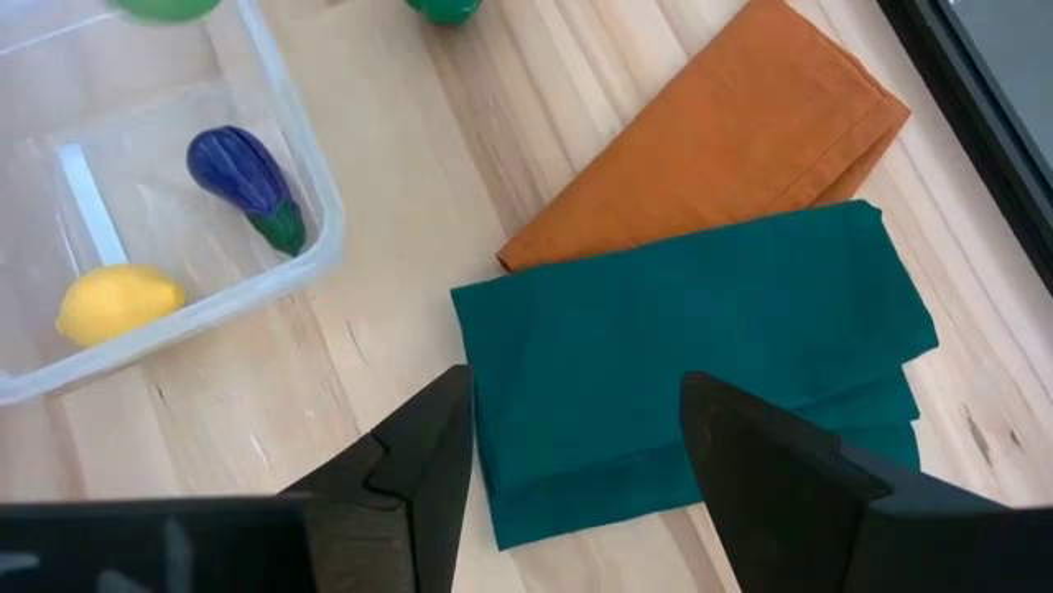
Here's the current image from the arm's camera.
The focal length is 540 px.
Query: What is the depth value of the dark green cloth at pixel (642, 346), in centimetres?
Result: 27.1 cm
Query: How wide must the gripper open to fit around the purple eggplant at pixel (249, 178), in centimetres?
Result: 3.0 cm
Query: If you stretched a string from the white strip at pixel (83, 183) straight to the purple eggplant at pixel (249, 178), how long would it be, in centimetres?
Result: 10.9 cm
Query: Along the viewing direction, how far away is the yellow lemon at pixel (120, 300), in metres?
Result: 0.239 m
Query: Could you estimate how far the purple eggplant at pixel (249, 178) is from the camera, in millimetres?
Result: 259 mm
